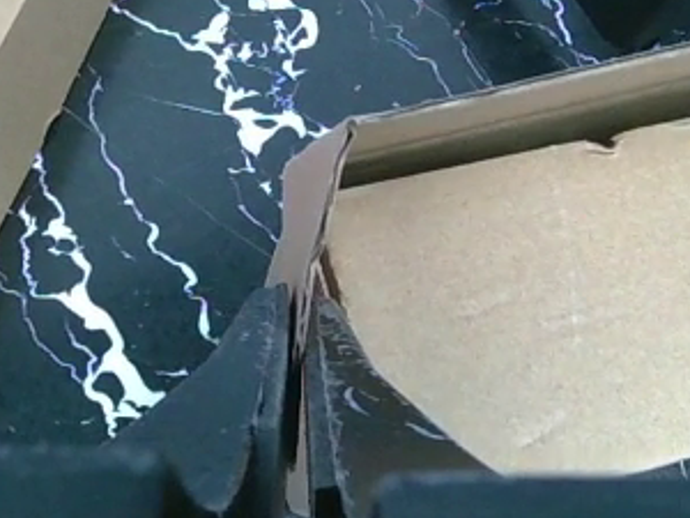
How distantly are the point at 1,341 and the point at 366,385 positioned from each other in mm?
262

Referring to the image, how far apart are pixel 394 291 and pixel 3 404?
0.212m

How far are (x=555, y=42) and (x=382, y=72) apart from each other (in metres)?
0.081

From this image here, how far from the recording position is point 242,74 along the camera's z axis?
1.234 feet

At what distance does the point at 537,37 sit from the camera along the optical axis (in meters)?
0.399

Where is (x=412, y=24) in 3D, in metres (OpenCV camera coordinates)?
(0.030, -0.104, 0.394)

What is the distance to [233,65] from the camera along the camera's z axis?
1.237ft

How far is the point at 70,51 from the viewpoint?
0.354 meters

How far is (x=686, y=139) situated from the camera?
0.575ft

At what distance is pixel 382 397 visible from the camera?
3.77 inches

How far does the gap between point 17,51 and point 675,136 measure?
0.232 meters

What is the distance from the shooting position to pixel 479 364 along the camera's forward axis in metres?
0.158

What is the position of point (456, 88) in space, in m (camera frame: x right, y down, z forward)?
(0.048, -0.074, 0.386)

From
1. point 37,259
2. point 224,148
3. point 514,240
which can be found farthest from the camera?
point 224,148

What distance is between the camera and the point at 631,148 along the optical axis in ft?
0.569

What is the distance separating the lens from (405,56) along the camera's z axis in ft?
1.274

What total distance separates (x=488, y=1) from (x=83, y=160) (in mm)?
193

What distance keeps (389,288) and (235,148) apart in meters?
0.216

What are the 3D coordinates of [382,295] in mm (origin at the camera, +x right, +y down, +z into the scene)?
(7, 6, 160)

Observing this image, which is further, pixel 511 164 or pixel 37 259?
pixel 37 259

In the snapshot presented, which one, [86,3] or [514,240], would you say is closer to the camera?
[514,240]

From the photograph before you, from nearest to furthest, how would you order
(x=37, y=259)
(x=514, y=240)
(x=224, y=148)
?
(x=514, y=240) < (x=37, y=259) < (x=224, y=148)
